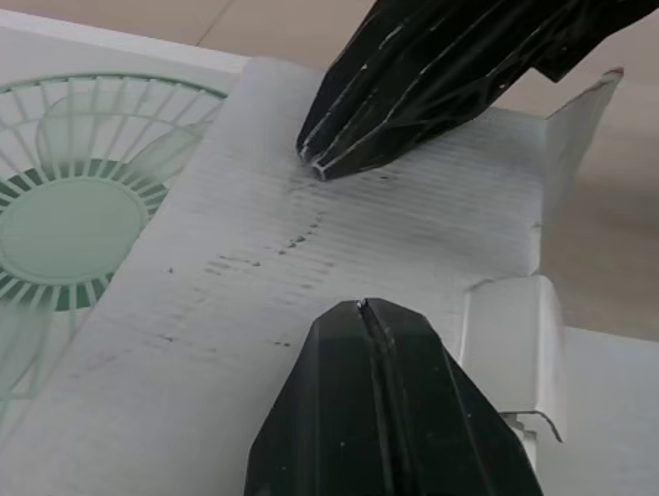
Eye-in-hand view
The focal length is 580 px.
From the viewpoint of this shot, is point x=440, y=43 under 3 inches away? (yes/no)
no
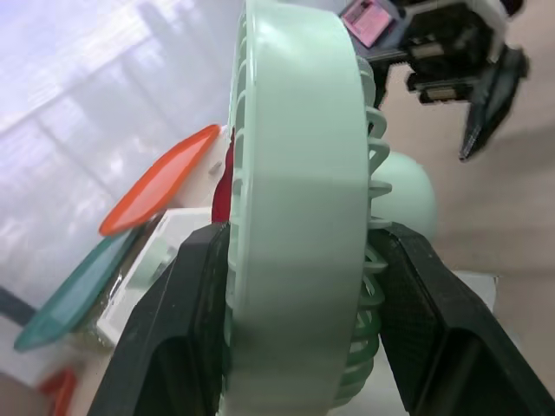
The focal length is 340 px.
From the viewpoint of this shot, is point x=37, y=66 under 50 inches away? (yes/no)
yes
